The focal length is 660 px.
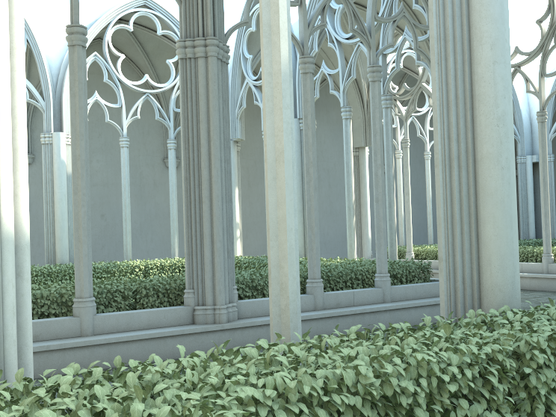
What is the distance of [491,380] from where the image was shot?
3348mm

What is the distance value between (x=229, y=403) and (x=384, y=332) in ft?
5.21

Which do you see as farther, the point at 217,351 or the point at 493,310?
the point at 493,310

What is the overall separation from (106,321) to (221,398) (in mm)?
5713

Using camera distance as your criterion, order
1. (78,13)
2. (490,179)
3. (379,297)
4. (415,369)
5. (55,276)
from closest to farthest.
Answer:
(415,369), (490,179), (78,13), (379,297), (55,276)

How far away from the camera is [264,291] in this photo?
31.4ft

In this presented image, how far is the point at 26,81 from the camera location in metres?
15.8

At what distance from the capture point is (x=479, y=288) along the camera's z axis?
4.67 meters

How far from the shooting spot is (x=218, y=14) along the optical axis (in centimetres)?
901

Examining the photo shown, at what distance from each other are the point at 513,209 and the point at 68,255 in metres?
13.1

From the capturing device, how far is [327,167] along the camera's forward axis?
25363 mm

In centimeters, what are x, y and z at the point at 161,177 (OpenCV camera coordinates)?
(-384, -102, 2189)

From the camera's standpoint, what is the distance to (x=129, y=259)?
16.9 meters

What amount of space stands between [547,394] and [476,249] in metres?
1.34

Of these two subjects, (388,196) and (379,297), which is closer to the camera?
(379,297)

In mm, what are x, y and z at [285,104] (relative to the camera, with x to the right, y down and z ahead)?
(48, -621, 3987)

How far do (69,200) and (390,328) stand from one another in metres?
13.7

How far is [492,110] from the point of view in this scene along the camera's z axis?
4611 mm

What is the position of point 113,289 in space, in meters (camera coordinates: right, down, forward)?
(-2.09, 1.04, 8.49)

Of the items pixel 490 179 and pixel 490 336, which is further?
pixel 490 179

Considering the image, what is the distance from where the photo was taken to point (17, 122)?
3.23m

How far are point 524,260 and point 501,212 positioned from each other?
1242 cm

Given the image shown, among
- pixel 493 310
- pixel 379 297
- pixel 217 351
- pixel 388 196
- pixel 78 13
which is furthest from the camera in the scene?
pixel 388 196
